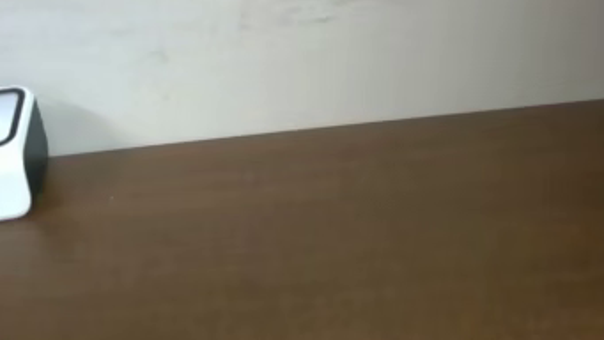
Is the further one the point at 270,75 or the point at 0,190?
the point at 270,75

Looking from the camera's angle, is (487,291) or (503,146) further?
(503,146)

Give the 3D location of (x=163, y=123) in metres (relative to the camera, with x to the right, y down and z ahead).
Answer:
(-0.152, -0.051, 0.618)

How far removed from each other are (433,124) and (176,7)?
0.291 m

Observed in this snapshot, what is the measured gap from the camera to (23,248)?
0.455 meters

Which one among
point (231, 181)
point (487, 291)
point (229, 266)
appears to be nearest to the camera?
point (487, 291)

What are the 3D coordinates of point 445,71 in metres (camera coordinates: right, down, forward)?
(0.147, -0.102, 0.626)

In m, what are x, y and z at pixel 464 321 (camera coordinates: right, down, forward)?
(0.098, 0.092, 0.357)

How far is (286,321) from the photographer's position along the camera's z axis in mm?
362

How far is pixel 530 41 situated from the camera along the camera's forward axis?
621 mm

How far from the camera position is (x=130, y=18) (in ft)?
1.850

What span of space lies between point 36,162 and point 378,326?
36.6cm

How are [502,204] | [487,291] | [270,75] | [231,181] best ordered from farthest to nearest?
[270,75]
[231,181]
[502,204]
[487,291]

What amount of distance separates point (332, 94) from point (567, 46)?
0.244 meters

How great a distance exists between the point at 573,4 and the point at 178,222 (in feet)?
1.457

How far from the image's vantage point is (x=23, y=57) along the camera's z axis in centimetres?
56.9

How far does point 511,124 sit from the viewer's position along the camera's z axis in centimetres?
61.5

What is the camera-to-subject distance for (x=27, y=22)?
0.554 meters

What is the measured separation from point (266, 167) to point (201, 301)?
0.203m

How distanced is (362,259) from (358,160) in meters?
0.163

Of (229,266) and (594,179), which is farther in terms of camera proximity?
(594,179)

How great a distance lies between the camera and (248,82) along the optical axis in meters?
0.608

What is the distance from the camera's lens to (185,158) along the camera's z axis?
0.595 metres
